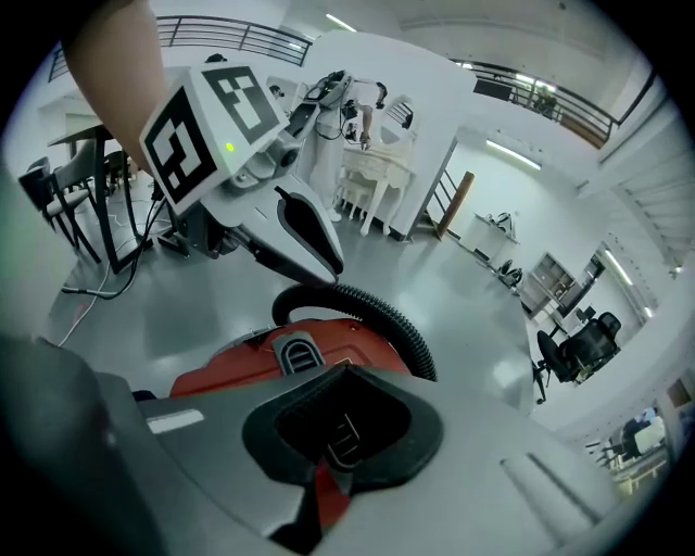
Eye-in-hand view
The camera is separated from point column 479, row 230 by 9.5 ft.
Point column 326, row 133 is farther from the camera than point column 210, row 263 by 1.1 ft.
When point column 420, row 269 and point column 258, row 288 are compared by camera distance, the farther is point column 420, row 269.
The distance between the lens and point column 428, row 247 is 7.0 ft.
